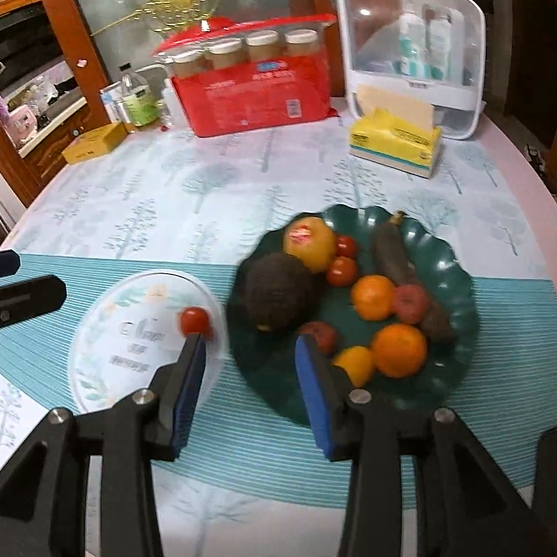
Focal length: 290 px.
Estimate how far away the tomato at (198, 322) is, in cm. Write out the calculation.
Actual size ≈ 3.0 cm
Endpoints: (179, 322), (210, 322)
Size in pixels = 210 - 179 = 31 px
Distance from the camera = focal length * actual size / size in pixels = 290 * 3.0 / 31 = 28.1 cm
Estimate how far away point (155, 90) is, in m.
0.620
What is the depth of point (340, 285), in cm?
26.8
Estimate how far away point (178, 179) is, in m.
0.479
